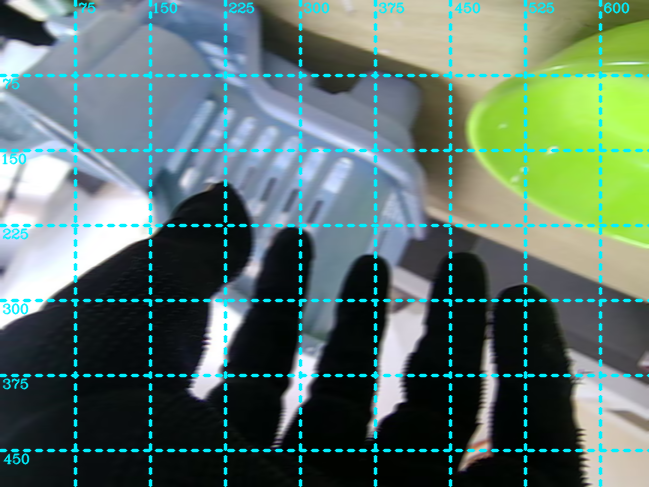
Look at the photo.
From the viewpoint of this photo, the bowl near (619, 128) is 18.7 cm away.
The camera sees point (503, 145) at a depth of 19.2 cm.
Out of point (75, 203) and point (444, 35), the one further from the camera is point (75, 203).
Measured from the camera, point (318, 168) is 25.4 cm away.
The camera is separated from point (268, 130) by 26.6 cm.
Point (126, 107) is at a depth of 23.5 cm.
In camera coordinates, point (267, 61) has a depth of 27.8 cm.
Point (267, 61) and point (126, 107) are 10.7 cm apart.
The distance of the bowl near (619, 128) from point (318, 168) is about 16.4 cm.
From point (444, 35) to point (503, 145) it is 6.8 cm.
